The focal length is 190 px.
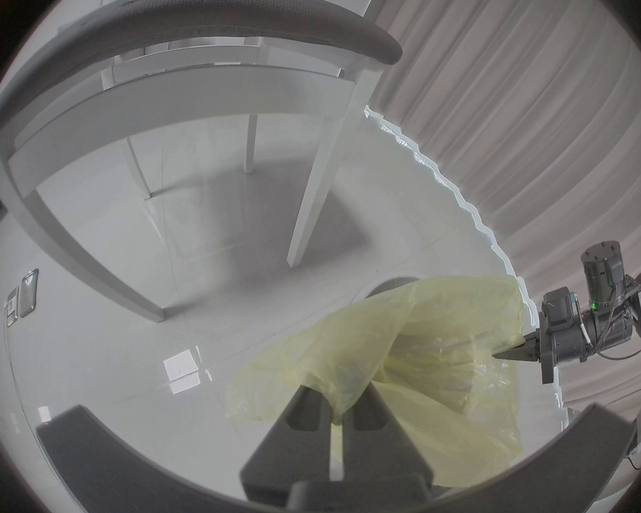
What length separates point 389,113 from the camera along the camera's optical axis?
46.22 inches

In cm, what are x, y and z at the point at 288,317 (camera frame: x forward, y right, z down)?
(39.8, -7.2, 13.5)

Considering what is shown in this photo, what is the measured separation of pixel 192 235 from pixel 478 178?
145.0cm

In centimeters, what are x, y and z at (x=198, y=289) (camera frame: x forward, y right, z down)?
(37.0, -27.2, 7.1)

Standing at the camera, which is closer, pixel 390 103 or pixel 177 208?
pixel 177 208

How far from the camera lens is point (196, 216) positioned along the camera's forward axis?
453mm

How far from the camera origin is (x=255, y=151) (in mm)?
648

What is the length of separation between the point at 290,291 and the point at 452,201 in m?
1.120

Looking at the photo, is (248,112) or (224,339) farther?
(224,339)

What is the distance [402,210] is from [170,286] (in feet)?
2.671

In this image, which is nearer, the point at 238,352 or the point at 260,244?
the point at 238,352

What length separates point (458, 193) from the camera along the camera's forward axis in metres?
1.029

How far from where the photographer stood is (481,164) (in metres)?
0.852

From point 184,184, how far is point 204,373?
0.527 meters

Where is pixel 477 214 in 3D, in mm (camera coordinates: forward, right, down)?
(970, 1025, -286)

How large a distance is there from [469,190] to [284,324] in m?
1.308

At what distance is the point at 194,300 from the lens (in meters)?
0.356

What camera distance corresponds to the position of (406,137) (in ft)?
3.883

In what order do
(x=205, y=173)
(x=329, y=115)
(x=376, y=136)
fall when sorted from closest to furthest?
(x=329, y=115) → (x=205, y=173) → (x=376, y=136)

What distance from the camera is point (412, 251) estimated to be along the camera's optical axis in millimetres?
616

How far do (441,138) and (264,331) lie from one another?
1.450 m

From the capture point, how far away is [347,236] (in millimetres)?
563

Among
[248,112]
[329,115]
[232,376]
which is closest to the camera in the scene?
[248,112]
